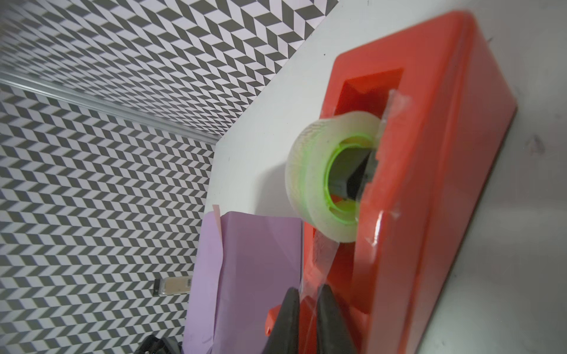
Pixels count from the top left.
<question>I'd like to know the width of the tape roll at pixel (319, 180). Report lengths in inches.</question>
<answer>About 1.3 in, judging by the image.</answer>
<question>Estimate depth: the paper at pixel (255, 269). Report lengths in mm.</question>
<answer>188 mm from the camera.</answer>
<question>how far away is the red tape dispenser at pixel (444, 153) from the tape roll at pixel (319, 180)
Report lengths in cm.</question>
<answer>4.4 cm</answer>
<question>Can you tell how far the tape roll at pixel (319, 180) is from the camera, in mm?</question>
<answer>Roughly 75 mm from the viewpoint.</answer>
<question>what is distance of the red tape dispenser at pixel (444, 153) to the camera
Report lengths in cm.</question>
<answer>6.9 cm from the camera.</answer>
